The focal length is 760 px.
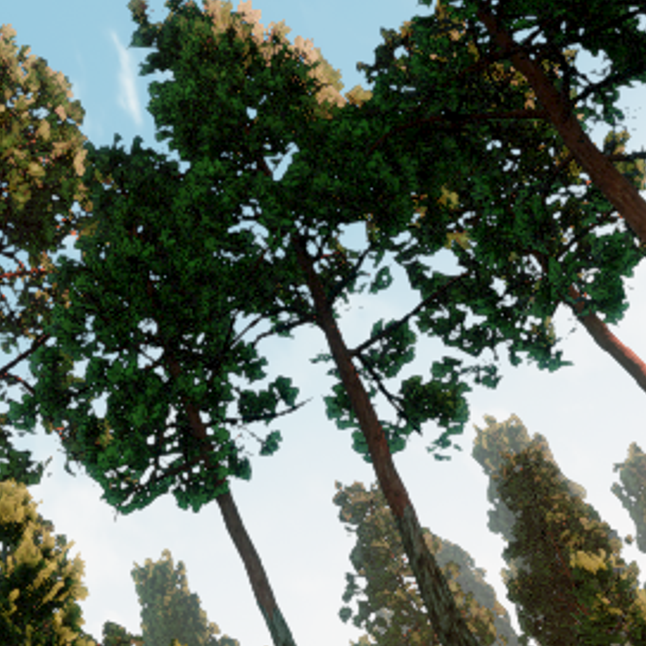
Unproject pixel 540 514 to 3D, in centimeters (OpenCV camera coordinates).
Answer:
(1507, 1392, 6064)

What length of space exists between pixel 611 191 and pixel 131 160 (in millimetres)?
15519

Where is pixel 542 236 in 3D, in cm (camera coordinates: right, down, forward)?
(529, -225, 2082)

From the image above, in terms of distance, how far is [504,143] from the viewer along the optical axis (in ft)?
113

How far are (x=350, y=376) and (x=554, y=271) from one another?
6.71 metres

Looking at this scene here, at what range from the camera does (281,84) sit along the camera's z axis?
24938 mm

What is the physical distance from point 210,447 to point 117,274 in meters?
5.34

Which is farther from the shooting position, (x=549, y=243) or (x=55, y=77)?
(x=55, y=77)

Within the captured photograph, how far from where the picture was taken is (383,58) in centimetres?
3904

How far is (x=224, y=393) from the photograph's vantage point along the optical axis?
76.5 feet

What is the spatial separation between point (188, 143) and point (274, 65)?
487cm

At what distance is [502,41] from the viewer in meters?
21.5

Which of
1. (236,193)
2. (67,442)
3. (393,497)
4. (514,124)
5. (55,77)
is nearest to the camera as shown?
(393,497)

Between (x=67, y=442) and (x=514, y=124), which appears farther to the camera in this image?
(x=67, y=442)

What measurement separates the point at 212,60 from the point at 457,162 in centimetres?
960

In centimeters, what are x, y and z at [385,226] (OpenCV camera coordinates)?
(165, -295, 2374)

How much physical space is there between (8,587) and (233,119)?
18026mm

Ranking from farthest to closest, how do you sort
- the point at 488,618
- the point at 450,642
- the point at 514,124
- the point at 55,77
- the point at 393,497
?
the point at 488,618, the point at 55,77, the point at 514,124, the point at 393,497, the point at 450,642

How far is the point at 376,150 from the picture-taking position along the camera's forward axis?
20.9m

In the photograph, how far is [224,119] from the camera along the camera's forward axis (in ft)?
76.9

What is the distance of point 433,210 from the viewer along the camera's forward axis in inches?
1040

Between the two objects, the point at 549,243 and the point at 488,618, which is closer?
the point at 549,243

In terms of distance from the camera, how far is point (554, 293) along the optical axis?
21074 millimetres
